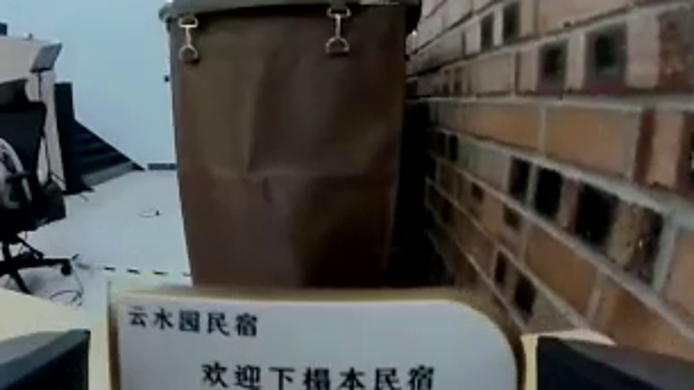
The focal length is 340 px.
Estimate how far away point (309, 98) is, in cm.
48.7
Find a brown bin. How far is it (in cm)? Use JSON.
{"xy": [291, 134], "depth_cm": 49.8}
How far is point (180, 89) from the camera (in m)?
0.53
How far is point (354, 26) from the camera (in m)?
0.46
